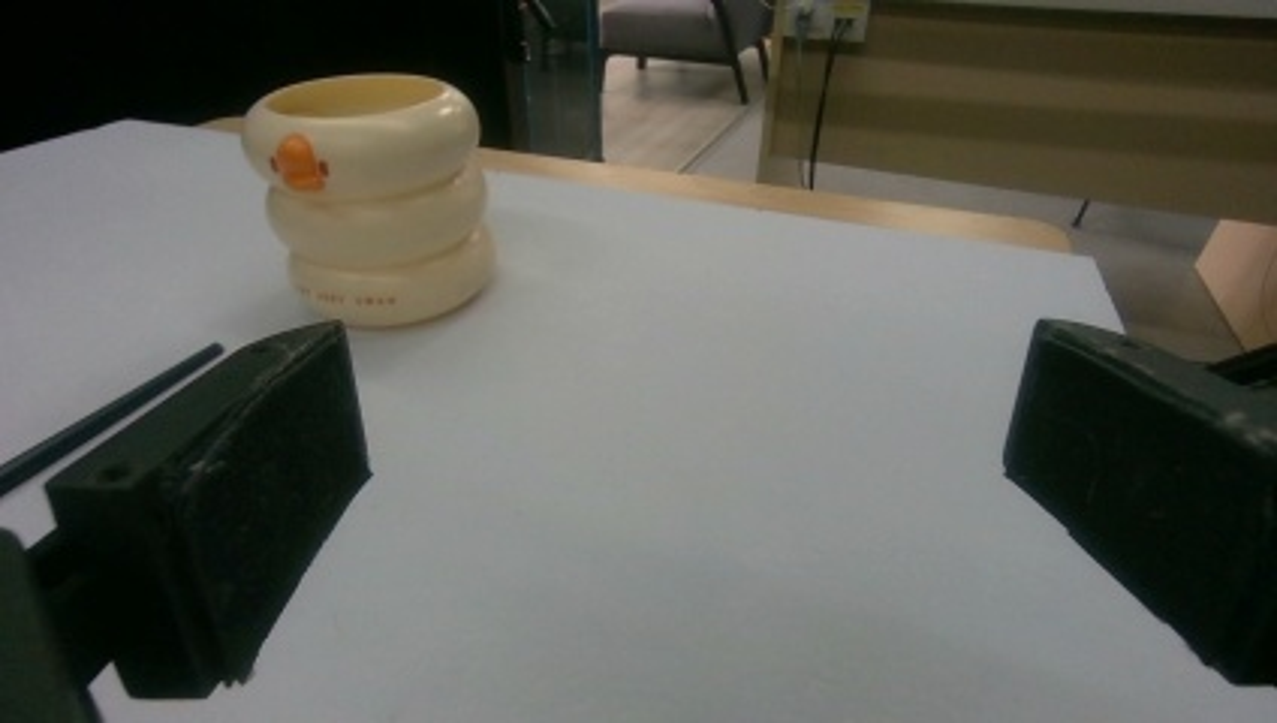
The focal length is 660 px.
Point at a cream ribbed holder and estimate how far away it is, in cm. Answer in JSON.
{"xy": [359, 143], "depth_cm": 26.5}
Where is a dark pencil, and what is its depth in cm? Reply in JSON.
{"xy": [58, 444], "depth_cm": 25.1}
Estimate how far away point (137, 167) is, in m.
0.512
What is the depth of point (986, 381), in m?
0.278
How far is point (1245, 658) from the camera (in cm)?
6.2
